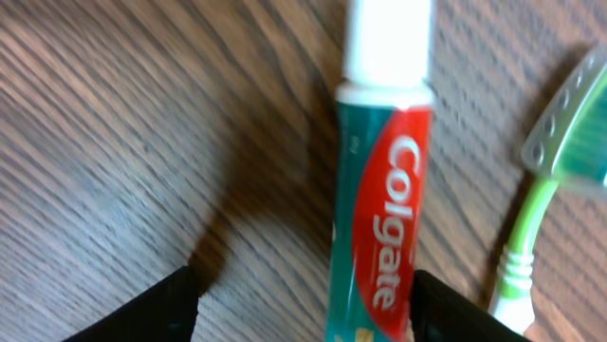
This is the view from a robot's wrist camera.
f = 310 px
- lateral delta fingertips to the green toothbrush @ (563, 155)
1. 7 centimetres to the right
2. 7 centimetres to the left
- 1
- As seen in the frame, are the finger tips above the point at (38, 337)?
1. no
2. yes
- 2
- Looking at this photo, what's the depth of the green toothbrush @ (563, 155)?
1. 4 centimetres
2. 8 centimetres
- 2
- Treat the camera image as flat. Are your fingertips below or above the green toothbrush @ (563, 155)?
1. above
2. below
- 2
